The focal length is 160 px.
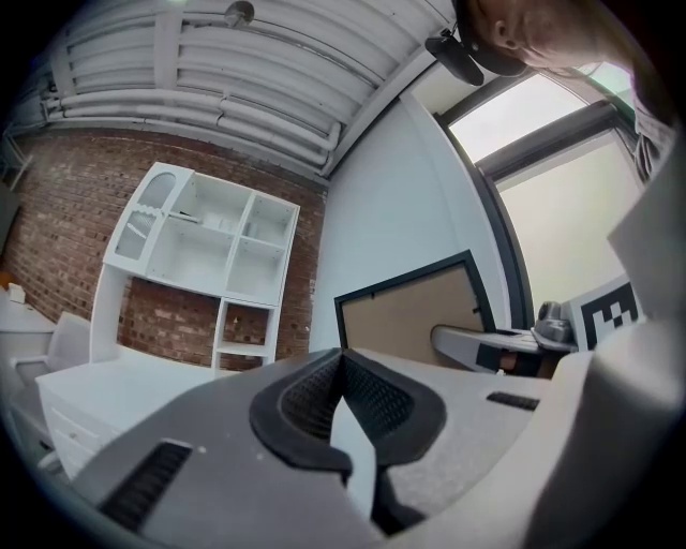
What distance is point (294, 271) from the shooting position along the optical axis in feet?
4.05

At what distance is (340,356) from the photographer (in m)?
0.10

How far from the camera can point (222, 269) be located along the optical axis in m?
0.88

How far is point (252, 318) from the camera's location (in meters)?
0.98

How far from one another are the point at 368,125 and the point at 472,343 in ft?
6.14

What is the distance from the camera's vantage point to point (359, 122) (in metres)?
1.14

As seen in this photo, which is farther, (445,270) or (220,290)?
(220,290)

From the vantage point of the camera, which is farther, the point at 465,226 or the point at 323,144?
the point at 323,144

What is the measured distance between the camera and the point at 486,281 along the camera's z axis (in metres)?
0.34

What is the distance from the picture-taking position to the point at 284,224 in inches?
46.26

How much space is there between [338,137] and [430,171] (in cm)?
111.6

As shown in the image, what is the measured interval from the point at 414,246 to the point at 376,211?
0.36 m

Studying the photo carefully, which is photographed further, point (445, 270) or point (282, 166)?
point (282, 166)

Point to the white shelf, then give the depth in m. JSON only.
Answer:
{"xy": [209, 257], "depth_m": 0.847}

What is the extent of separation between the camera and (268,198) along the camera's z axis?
36.06 inches

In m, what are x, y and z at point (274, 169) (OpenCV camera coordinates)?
(-0.651, -0.984, 1.351)

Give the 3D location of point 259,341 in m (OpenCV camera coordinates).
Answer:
(-0.554, 0.473, 0.971)

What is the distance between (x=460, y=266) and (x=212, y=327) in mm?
1220
